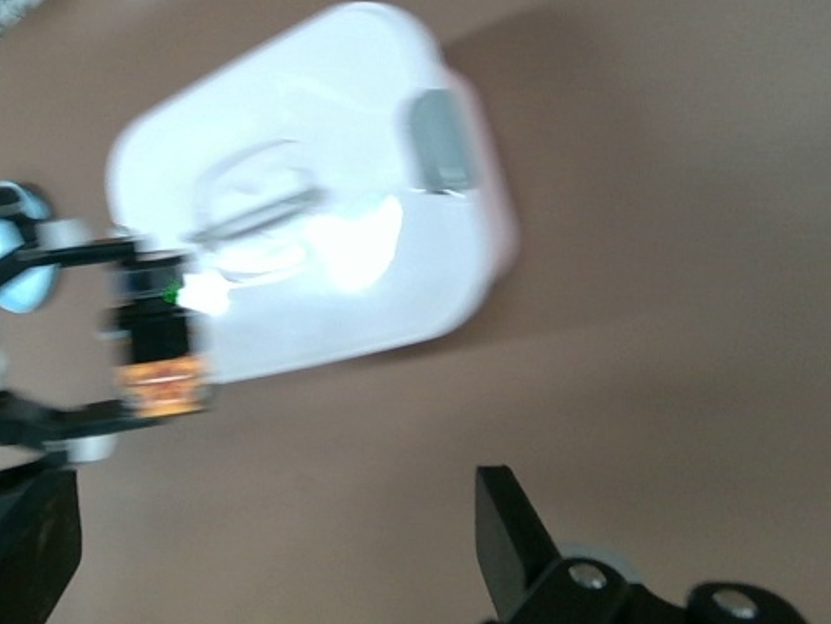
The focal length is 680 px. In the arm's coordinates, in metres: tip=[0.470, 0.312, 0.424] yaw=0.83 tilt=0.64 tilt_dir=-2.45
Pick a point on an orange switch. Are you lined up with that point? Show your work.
Orange switch: pixel (162, 386)
Spot straight below the gripper: (635, 295)
Gap right in the picture ≈ -0.127 m
Gap up in the picture ≈ -0.011 m
Picture right, in the arm's axes = (cos(yaw), sin(yaw)) = (cos(0.83), sin(0.83)) = (0.675, 0.738)
Picture up, in the arm's axes = (-sin(yaw), cos(yaw)) = (-0.738, 0.675)
Move = gap right × picture right + gap up × picture up = -0.127 × (0.675, 0.738) + (-0.011) × (-0.738, 0.675) = (-0.078, -0.101) m
Goal = tip + move = (0.470, 0.312) + (-0.078, -0.101) = (0.392, 0.211) m
Distance to move = √((-0.078)² + (-0.101)²) = 0.128 m
Lined up (within 0.02 m)? 0.128 ≥ 0.02, so no
